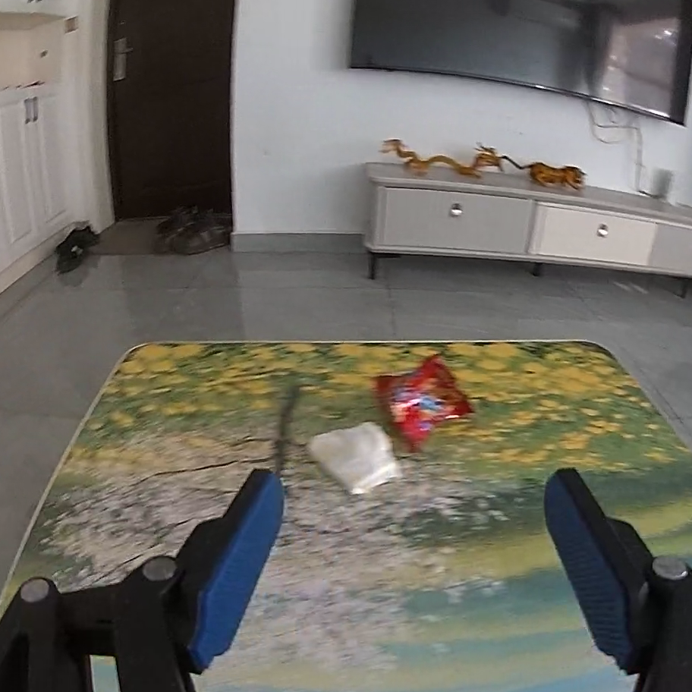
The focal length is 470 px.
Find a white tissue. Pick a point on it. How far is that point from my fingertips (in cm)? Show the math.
Where the fingertips would meet: pixel (414, 473), depth ~ 13.1 cm
White tissue: pixel (360, 457), depth ~ 35.8 cm
Forward = object depth - fingertip depth = 35.8 - 13.1 = 22.7 cm
Right of the fingertips ~ -4.3 cm
Down from the fingertips ~ 4.8 cm
Distance = sqrt(forward**2 + right**2 + down**2) = sqrt(22.7**2 + (-4.3)**2 + 4.8**2) = 23.6 cm
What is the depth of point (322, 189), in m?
1.889
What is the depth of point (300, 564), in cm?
28.5
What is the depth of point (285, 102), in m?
1.670
